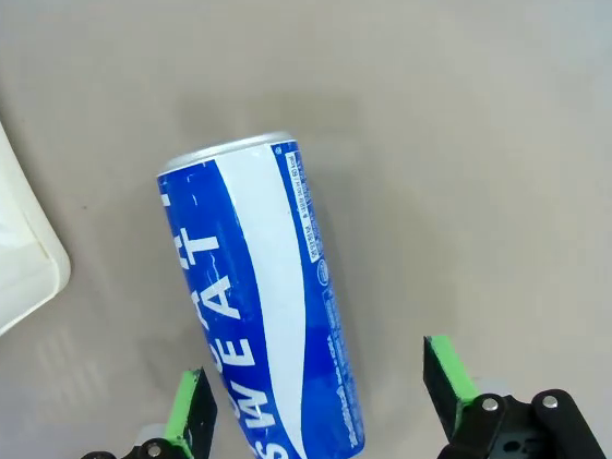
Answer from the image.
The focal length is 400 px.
Give the depth of pixel (601, 142) relative to the camera. Report lengths in mm.
184

Give the depth of pixel (38, 407) relative to the camera. Report lengths in mm.
173

Give the depth of pixel (130, 155) relative to the camera. Report lengths in mm.
161

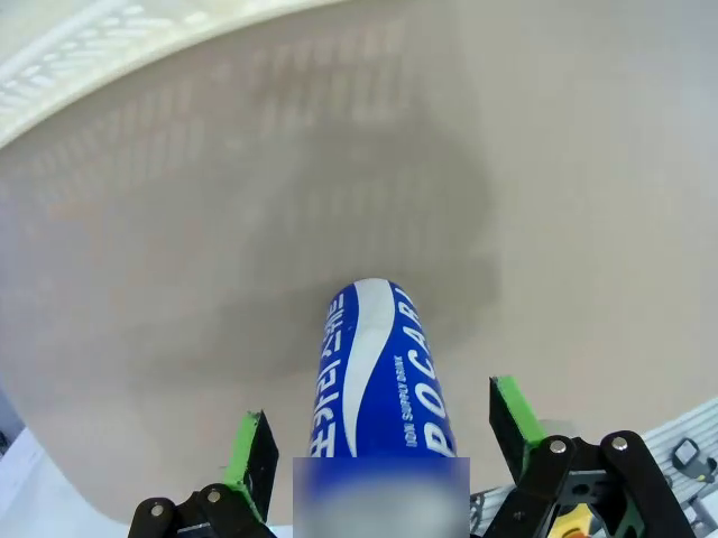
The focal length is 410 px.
Give the depth of pixel (38, 355) relative to the camera. Report lengths in mm.
229

Give the depth of pixel (557, 399) relative to the camera. Report lengths in mm.
258

Give the depth of pixel (106, 387) relative to the camera. Report lengths in mm.
239

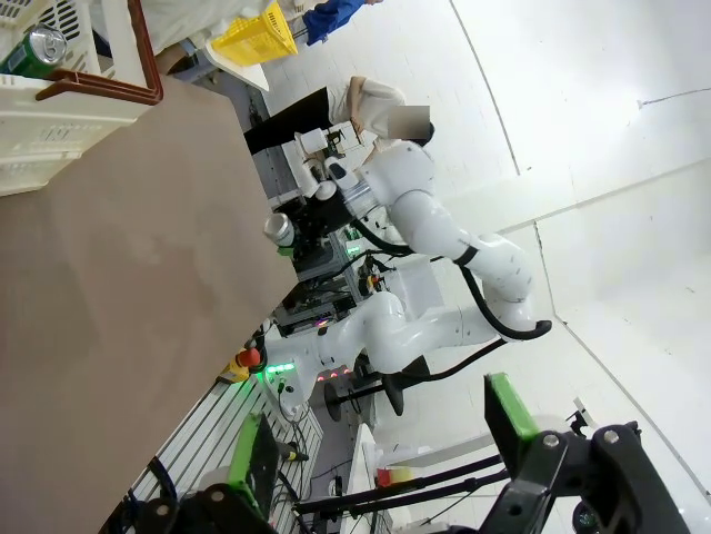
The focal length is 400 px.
Give the depth of pixel (192, 221) relative to the camera. Report lengths in mm.
697

Give the depth of pixel (391, 81) relative to the camera. Report lengths in mm.
3878

Give the depth of pixel (341, 265) relative to the camera. Report lengths in mm.
2721

